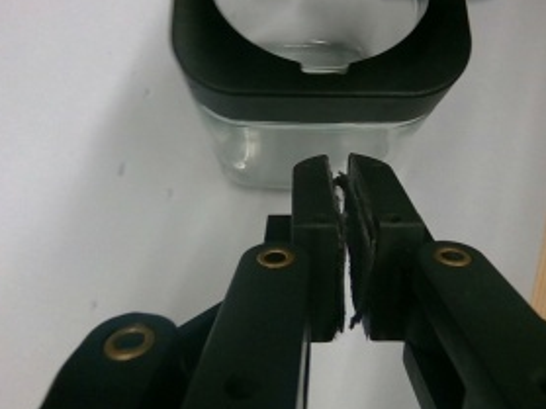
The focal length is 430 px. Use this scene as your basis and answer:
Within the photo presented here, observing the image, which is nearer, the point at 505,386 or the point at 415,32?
the point at 505,386

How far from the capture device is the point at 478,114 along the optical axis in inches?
7.23

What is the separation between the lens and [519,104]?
0.185m

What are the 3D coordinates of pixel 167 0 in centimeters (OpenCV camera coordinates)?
(-4.9, -9.4, 19.9)

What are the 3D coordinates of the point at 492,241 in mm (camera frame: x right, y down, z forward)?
(91, 16, 170)

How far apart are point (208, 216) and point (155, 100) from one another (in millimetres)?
57

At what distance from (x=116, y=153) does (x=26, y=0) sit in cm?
8.7

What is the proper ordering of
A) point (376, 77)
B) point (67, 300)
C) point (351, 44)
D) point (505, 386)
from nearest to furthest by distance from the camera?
point (505, 386)
point (376, 77)
point (67, 300)
point (351, 44)

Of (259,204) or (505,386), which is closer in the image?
(505,386)

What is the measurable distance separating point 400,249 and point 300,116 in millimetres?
45

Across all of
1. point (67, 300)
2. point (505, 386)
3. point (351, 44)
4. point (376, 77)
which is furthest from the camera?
point (351, 44)

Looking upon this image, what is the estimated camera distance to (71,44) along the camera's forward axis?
19.4 cm

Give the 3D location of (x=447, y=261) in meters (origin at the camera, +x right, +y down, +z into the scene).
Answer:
(0.029, 0.009, 0.067)

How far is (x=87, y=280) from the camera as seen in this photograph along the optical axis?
0.168 meters

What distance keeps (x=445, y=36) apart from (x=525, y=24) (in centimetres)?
13.1

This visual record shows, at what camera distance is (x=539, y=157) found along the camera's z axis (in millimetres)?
178

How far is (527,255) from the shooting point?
0.168 metres

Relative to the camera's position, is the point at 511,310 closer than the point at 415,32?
Yes

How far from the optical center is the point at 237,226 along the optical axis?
17.3 centimetres

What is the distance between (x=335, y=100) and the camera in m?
0.099

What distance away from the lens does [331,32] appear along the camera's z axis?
195mm

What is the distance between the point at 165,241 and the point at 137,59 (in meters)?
0.083

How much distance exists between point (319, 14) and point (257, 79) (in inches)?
4.66
